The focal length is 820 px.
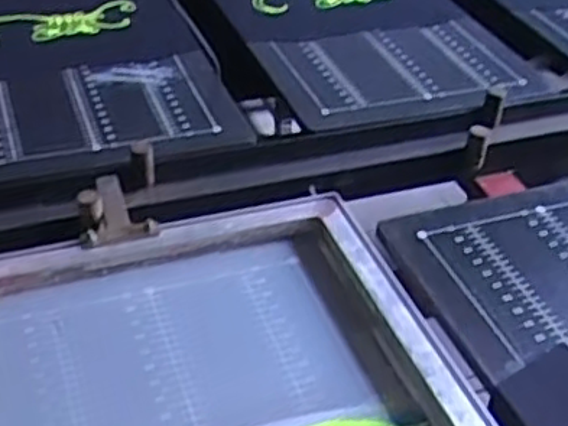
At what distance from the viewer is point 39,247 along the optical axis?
0.825 meters

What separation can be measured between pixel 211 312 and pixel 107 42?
0.575m

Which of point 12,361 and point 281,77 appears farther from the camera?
point 281,77

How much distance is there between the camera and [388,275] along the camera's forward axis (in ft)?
2.715

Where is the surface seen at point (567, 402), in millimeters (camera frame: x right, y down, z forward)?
(262, 175, 753)

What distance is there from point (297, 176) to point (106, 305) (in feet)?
0.930

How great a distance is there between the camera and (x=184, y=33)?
124.2 cm

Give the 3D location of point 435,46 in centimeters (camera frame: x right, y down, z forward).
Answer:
(23.2, -25.4, 127.4)

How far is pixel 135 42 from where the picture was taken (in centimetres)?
122.3

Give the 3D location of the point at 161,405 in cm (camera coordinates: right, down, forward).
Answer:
(-10.9, 17.0, 71.6)

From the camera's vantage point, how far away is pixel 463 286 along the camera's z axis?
86.0cm

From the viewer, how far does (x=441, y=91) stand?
3.816 feet

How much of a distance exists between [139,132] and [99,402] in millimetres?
427

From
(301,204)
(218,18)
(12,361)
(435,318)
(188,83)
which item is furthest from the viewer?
(218,18)

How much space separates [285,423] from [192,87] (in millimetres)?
579

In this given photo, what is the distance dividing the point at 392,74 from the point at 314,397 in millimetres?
607

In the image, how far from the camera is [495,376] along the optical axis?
0.761 meters

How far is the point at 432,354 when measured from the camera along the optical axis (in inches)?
29.43

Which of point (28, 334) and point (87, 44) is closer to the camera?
point (28, 334)

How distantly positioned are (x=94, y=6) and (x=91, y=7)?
0.066 feet

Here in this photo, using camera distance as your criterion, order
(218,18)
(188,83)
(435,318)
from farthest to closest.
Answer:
(218,18)
(188,83)
(435,318)

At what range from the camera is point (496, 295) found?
2.791 feet

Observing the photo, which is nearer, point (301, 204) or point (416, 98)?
point (301, 204)
